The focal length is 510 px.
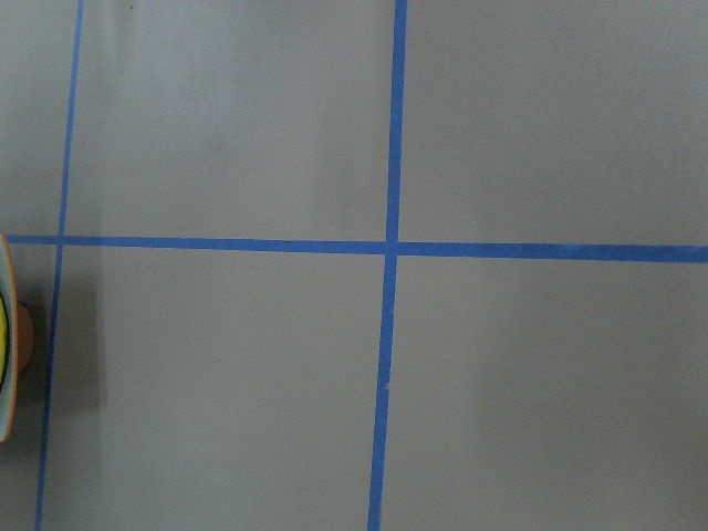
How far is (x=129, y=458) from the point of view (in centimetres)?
49.9

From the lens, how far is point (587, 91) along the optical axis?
328 millimetres

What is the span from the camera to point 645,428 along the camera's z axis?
0.995ft

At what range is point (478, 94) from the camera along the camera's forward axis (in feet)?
1.185

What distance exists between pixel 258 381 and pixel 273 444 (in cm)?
5.3

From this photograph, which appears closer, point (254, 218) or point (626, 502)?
point (626, 502)

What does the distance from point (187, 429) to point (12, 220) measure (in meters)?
0.360

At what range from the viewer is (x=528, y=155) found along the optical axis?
1.125 ft

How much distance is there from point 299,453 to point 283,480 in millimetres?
28

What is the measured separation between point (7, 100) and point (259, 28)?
0.393 m

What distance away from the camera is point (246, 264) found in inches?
17.60

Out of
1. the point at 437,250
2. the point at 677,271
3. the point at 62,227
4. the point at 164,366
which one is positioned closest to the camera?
the point at 677,271

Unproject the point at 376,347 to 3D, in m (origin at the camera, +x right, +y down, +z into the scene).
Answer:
(0.017, 0.064, 0.386)

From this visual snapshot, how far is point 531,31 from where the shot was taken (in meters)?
0.346

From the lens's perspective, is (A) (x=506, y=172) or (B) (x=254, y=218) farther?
(B) (x=254, y=218)

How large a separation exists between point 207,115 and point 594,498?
43.4cm

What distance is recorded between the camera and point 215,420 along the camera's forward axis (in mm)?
453

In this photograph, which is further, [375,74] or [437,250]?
[375,74]

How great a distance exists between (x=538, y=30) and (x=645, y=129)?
99mm

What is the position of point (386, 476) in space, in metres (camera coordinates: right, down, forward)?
(0.024, 0.157, 0.376)

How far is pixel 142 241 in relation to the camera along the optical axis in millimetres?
509

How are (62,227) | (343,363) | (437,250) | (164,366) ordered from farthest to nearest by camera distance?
(62,227) → (164,366) → (343,363) → (437,250)

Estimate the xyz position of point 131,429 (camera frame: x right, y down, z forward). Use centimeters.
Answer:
(-21.9, 16.3, 50.1)
